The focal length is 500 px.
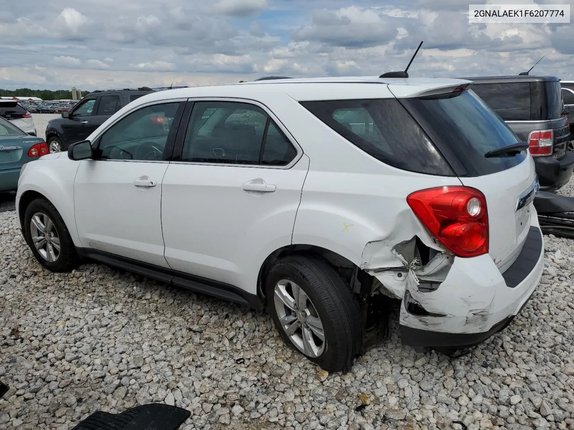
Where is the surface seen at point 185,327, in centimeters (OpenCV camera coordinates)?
(-79, 87, 389)

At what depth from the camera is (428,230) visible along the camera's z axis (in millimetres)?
2586

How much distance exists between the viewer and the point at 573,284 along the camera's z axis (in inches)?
173

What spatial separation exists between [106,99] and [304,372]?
10286 mm

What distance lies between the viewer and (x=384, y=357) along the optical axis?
3.36 m

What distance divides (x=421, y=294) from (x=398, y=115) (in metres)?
0.98

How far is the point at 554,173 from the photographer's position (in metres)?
6.38

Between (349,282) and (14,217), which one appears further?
(14,217)

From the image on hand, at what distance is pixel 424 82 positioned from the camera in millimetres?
3041

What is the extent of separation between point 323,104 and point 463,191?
985 mm

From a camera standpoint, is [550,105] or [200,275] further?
[550,105]

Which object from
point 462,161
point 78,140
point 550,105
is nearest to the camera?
point 462,161

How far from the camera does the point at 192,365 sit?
3381mm

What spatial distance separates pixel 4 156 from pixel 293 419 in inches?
283

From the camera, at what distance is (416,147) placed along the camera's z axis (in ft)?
8.77

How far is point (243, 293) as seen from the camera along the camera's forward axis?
347cm

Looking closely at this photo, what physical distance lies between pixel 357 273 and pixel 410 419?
0.87m

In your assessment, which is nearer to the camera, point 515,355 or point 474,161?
point 474,161

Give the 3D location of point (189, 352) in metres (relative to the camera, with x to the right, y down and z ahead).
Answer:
(-0.69, 0.98, 3.53)

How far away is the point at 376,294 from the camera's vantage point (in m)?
3.05

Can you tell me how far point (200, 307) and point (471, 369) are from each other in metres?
2.17

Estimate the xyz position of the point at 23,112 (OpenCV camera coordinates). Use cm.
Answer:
(-698, -273, 1326)

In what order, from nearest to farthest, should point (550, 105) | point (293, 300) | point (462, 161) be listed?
point (462, 161) < point (293, 300) < point (550, 105)
